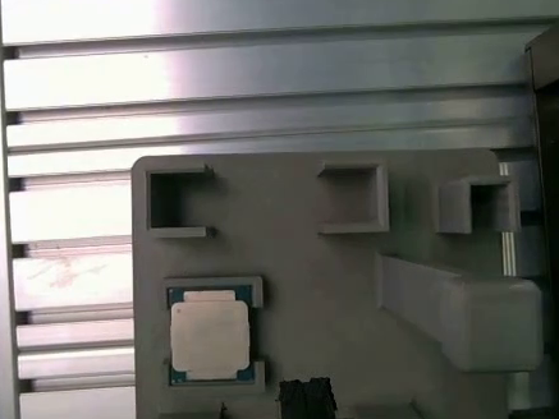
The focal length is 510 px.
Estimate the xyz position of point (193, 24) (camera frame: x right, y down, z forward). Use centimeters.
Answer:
(-5.2, -11.2, 30.3)

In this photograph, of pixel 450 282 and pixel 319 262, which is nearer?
pixel 450 282

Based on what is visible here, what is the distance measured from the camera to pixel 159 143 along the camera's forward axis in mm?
302

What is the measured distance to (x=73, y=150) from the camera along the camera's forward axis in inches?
11.83

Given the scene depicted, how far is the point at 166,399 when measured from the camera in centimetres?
29.1

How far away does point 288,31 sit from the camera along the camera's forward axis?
0.305 metres

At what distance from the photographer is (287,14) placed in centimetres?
30.5

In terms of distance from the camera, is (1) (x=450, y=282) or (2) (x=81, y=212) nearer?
(1) (x=450, y=282)

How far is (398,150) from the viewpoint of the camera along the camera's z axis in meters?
0.301

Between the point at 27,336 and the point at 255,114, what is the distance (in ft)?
0.621

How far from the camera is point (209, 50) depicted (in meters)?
0.303

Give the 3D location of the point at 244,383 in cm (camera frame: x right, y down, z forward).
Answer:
(-1.9, 9.7, 28.2)

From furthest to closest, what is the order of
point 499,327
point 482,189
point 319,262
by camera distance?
point 319,262 > point 482,189 > point 499,327

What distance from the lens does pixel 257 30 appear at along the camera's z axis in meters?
0.305

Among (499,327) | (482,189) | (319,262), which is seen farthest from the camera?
(319,262)

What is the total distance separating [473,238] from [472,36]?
0.123m

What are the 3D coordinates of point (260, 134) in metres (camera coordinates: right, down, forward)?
(-0.012, -0.045, 0.304)

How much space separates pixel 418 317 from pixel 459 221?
6.7 cm

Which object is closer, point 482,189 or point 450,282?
point 450,282

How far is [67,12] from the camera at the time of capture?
301 millimetres

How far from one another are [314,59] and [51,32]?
15.9cm

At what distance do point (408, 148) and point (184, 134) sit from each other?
0.135 metres

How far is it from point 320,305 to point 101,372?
13.5 cm
